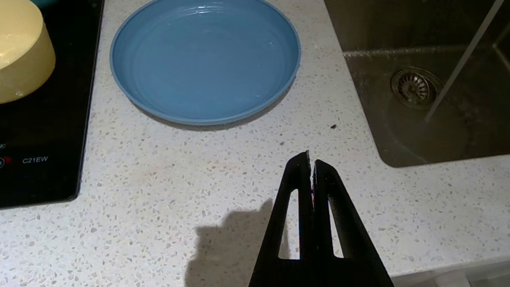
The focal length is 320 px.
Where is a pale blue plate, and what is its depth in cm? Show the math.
Location: (205, 58)
Edges: (110, 63), (300, 63)
Apparent span = 300 − 110 = 190 px
Actual span ≈ 19.7 cm
Distance from the camera = focal length × actual span ÷ apparent span = 320 × 19.7 ÷ 190 = 33.2 cm
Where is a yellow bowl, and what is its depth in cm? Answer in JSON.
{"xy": [3, 53], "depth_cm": 34.5}
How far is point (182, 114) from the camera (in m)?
0.326
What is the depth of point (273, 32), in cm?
38.0
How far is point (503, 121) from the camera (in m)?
0.652
